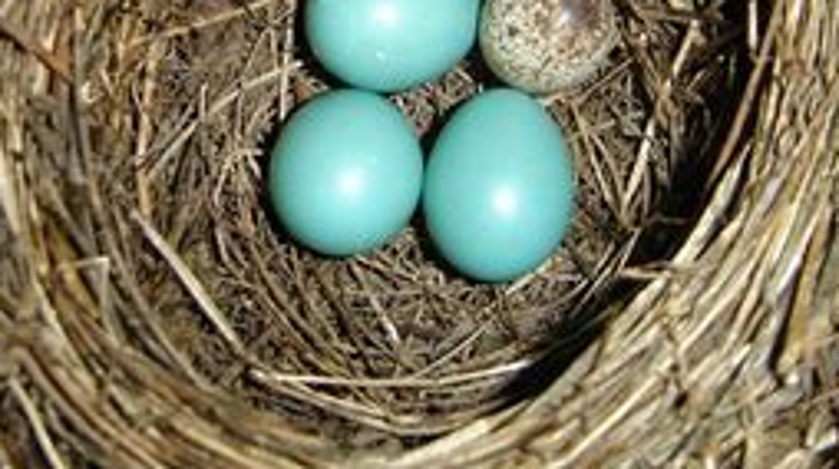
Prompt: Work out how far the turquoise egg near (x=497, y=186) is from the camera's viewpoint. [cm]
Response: Approx. 30cm

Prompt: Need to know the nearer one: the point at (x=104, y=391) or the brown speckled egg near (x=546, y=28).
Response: The point at (x=104, y=391)

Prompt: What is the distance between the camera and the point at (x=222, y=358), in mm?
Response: Approx. 298mm

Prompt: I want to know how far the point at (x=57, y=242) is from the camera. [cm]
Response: Approx. 26cm

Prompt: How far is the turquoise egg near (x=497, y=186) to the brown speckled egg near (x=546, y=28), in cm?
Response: Approx. 2cm

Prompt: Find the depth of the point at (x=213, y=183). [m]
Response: Approx. 0.31m

